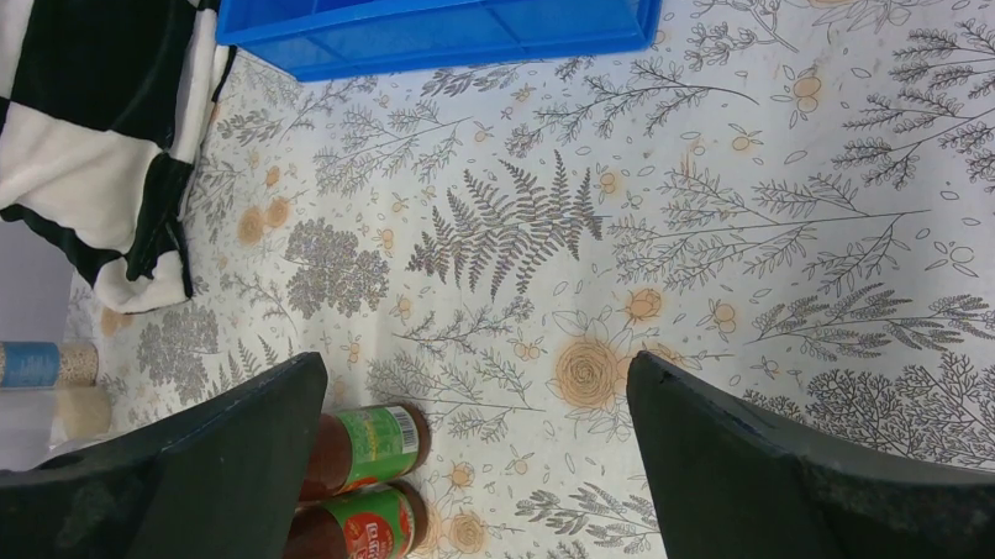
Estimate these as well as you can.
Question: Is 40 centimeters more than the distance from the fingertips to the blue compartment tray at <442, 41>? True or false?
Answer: true

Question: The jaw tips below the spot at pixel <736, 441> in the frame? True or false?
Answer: false

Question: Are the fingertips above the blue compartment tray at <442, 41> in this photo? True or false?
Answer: false

